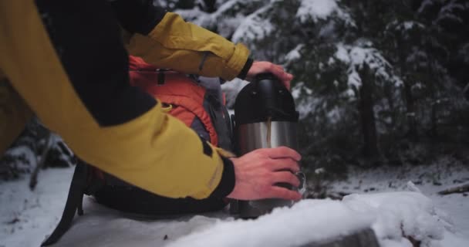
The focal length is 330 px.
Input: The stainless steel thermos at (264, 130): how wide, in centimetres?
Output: 15.6 cm
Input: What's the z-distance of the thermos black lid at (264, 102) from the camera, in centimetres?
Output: 82.1 cm
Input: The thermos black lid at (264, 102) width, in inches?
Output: 5.9 in
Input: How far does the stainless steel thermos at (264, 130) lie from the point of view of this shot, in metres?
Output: 0.812 m
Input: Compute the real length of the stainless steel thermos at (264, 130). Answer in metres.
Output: 0.363 m
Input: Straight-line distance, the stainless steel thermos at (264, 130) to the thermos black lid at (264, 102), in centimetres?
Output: 7.2 cm
